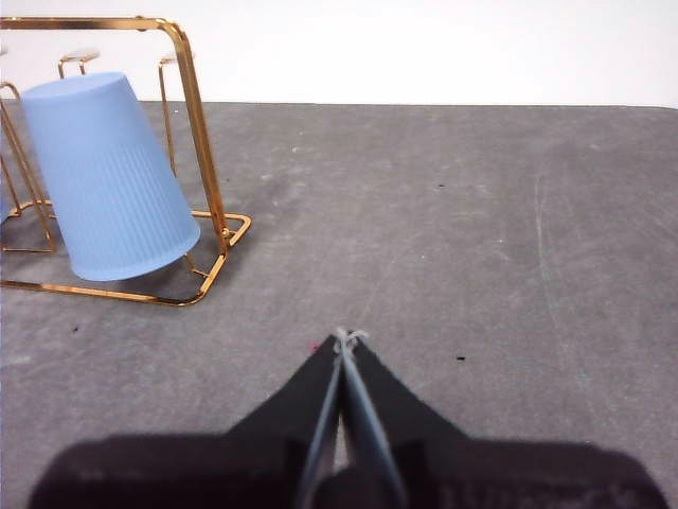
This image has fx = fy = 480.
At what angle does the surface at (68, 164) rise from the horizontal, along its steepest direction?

82°

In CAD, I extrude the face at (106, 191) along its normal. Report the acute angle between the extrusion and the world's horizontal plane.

10°

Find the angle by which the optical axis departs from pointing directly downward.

56°

